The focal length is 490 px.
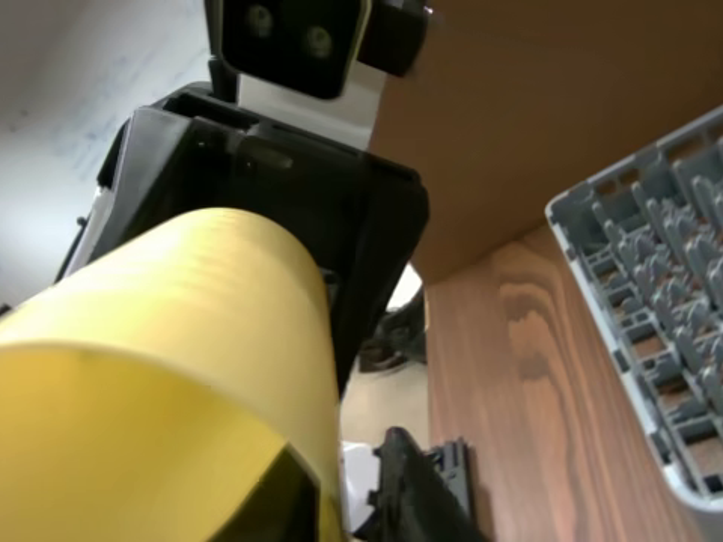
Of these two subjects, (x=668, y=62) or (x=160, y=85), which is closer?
(x=668, y=62)

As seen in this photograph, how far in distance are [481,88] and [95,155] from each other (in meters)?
2.37

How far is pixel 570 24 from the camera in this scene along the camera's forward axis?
746 mm

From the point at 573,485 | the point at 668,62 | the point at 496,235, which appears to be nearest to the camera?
the point at 573,485

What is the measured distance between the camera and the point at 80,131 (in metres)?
2.48

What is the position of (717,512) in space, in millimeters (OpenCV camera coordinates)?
(237, 161, 327)

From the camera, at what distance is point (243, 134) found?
164mm

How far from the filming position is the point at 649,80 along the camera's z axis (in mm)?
773

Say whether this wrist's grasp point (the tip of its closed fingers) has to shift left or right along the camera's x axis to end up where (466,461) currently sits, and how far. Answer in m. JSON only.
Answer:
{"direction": "right", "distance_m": 0.129}

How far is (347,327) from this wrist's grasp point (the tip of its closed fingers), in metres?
0.05

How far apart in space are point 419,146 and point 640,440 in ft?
1.83

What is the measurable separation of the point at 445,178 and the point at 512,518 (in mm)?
559

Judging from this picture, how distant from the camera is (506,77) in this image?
31.12 inches

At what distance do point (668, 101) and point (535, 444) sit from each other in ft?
1.96

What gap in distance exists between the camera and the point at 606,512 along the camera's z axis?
46.4cm

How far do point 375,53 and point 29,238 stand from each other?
3.20 meters

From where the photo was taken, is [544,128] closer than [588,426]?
No

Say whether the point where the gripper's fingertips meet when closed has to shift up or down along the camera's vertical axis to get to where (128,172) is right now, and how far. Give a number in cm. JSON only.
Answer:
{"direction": "up", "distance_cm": 6.3}

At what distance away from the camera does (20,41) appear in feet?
7.67

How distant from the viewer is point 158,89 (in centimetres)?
238.5

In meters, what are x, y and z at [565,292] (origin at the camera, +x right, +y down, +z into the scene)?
(0.297, 0.032, 0.717)

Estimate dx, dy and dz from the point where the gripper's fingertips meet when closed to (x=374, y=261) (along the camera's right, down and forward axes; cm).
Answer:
(0.6, -3.8, 5.4)

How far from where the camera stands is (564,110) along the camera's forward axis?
0.81 m

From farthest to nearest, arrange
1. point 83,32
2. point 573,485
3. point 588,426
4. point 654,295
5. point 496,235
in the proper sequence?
point 83,32, point 496,235, point 654,295, point 588,426, point 573,485

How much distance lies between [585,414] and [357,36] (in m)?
0.53

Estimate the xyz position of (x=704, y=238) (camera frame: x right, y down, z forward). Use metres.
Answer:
(0.413, -0.039, 0.593)

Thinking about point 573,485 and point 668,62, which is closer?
point 573,485
